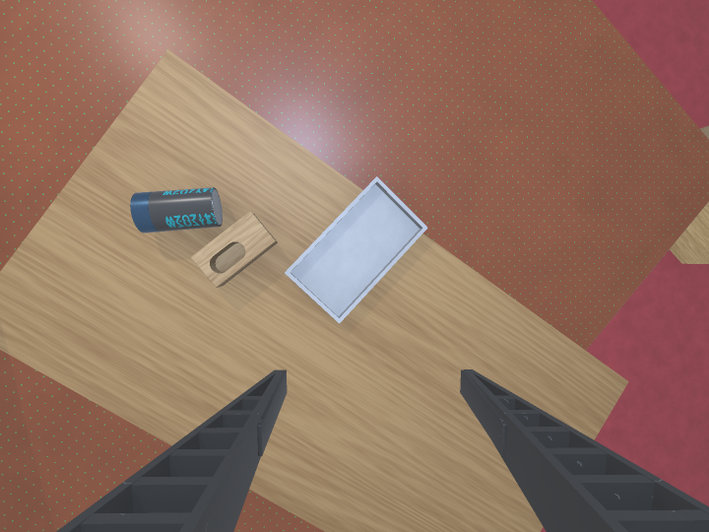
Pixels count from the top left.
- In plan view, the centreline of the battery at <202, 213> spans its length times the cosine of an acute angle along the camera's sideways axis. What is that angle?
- 6 deg.
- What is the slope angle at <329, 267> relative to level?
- 0 deg.
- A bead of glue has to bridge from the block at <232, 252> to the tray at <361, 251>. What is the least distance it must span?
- 2 cm.
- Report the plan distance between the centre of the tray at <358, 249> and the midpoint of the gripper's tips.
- 7 cm.
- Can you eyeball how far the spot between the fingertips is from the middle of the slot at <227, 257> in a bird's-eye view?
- 11 cm.
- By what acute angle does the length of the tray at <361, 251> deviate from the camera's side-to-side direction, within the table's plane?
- 47 deg.
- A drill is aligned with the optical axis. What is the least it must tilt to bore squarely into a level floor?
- 8 deg.
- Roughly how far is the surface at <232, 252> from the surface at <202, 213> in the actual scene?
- 4 cm.
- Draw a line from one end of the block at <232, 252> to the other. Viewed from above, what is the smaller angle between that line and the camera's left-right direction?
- 39 deg.
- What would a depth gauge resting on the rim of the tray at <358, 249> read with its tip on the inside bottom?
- 1 cm.
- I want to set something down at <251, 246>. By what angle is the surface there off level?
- 0 deg.
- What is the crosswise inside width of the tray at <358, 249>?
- 6 cm.
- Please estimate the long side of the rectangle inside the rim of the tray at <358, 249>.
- 11 cm.
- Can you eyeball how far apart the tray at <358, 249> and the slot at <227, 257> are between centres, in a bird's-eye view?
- 11 cm.
